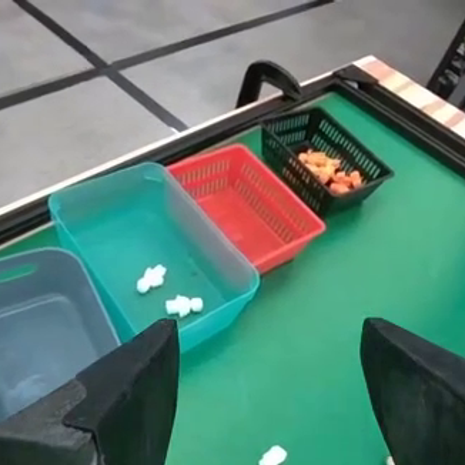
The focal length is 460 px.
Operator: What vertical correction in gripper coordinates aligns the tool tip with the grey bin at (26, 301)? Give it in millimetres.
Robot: down by 123
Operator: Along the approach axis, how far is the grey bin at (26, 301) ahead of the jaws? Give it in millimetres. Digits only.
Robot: 287
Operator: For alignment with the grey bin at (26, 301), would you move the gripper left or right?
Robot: left
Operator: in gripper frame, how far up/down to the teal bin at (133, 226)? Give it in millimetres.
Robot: down by 81
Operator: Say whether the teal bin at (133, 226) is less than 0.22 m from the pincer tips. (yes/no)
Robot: No
